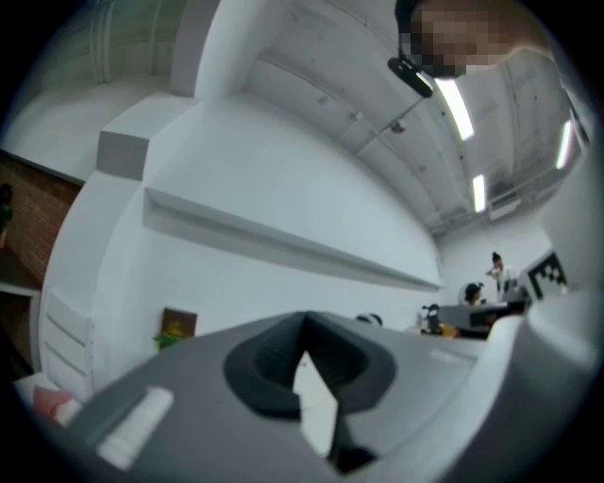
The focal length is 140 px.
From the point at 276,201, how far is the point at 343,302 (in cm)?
85.1

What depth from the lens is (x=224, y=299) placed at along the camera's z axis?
0.633 m

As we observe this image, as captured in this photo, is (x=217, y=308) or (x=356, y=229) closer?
(x=217, y=308)

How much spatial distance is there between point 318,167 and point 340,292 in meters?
1.048

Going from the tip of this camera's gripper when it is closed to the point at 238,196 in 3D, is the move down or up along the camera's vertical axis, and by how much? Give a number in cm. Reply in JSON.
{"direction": "up", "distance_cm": 28.4}

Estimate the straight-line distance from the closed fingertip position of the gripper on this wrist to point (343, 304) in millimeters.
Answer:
1033

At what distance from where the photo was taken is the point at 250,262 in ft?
2.503

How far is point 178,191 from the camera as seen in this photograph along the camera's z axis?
0.525 meters

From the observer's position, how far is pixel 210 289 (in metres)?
0.615

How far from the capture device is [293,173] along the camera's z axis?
0.956 meters

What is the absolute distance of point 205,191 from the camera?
593 millimetres

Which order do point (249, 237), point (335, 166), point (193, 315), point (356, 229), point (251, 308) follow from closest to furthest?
point (193, 315) < point (251, 308) < point (249, 237) < point (356, 229) < point (335, 166)

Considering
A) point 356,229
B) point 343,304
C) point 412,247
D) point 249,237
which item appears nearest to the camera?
point 249,237

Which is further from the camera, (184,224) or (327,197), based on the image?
(327,197)

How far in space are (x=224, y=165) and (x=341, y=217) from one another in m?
0.858

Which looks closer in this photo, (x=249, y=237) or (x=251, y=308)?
(x=251, y=308)

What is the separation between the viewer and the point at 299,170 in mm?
1002

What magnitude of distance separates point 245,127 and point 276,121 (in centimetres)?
42.5

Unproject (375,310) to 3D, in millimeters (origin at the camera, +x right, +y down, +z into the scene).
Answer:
(675, 645, 1164)

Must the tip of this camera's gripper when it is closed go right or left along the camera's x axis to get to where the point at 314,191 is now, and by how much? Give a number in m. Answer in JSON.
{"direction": "right", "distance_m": 0.082}

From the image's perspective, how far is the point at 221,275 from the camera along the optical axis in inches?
26.07

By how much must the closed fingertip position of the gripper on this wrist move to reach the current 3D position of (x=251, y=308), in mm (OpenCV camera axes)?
(-274, 302, 575)

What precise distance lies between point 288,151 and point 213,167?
0.610m

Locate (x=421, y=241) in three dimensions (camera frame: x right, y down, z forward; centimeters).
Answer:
(223.3, 0.9, 222.1)

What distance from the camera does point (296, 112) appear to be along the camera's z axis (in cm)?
135.6

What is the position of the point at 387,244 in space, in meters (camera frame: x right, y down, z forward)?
(0.877, 0.034, 1.343)

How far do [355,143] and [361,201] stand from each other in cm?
96.4
